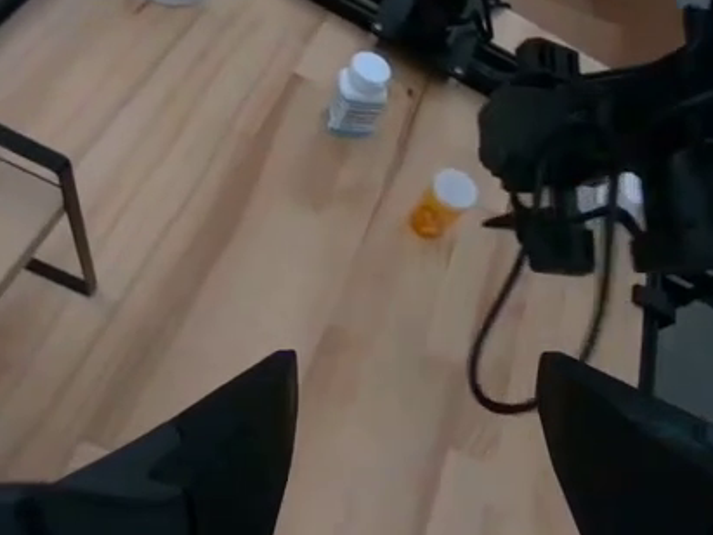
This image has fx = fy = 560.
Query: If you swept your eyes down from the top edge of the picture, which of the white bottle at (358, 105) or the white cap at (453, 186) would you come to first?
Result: the white bottle
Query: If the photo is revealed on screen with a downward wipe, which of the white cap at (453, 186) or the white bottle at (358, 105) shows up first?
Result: the white bottle
